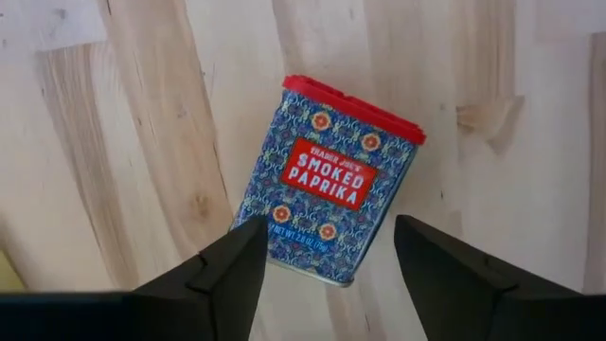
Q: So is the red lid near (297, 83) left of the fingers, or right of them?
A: Going by the photo, left.
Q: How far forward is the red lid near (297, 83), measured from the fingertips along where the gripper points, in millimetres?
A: Roughly 28 millimetres ahead of the tips.
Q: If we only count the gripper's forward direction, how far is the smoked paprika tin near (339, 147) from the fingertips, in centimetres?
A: The smoked paprika tin near (339, 147) is 2.7 centimetres ahead.
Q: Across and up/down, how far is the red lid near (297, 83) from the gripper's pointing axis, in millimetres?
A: To center the red lid near (297, 83) on the tool axis, the gripper moves 13 millimetres left and 47 millimetres up.
